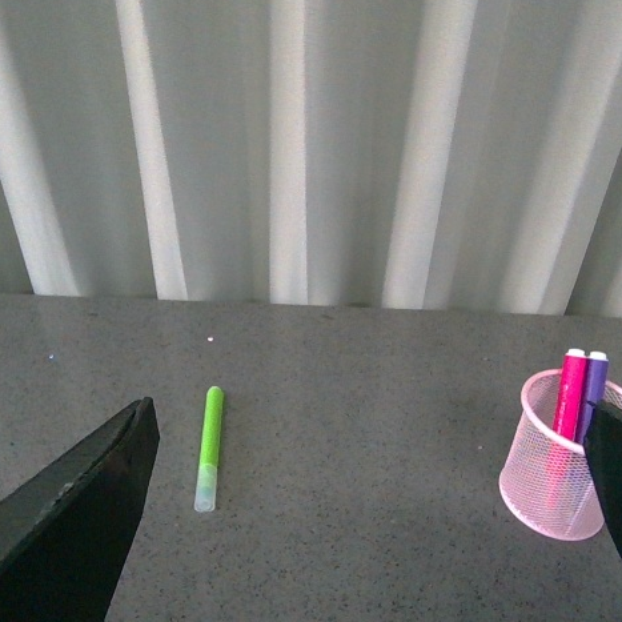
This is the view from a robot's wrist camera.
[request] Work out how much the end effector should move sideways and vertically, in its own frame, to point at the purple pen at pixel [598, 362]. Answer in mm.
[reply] The sideways and vertical offset from the gripper's axis to the purple pen at pixel [598, 362] is 179 millimeters right and 138 millimeters down.
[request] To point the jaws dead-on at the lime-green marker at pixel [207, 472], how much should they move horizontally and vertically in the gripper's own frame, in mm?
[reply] In the end effector's frame, pointing the fingers straight at the lime-green marker at pixel [207, 472] calls for a shift of 99 millimeters left and 260 millimeters down.
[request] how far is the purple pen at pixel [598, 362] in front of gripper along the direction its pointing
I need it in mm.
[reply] 210 millimeters or so.
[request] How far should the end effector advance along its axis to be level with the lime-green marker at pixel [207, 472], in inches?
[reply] Still 9.1 inches.
